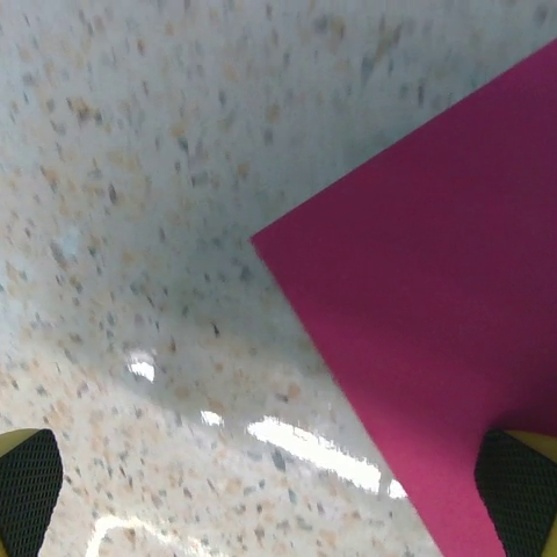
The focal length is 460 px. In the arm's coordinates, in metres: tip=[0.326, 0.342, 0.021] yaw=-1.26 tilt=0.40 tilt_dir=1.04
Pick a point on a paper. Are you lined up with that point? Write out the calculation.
Paper: pixel (470, 257)
Spot straight below the gripper: (284, 425)
Error right in the image ≈ 0.037 m
Error up in the image ≈ 0.040 m
Image right, in the arm's axes = (cos(yaw), sin(yaw)) = (cos(-1.26), sin(-1.26)) = (0.306, -0.952)
Image up, in the arm's axes = (-sin(yaw), cos(yaw)) = (0.952, 0.306)
Move = error right × image right + error up × image up = 0.037 × (0.306, -0.952) + 0.040 × (0.952, 0.306) = (0.049, -0.023) m
Goal = tip + move = (0.326, 0.342) + (0.049, -0.023) = (0.375, 0.319) m
Distance to move = √(0.049² + (-0.023)²) = 0.054 m
Lined up (within 0.02 m)? 0.054 ≥ 0.02, so no
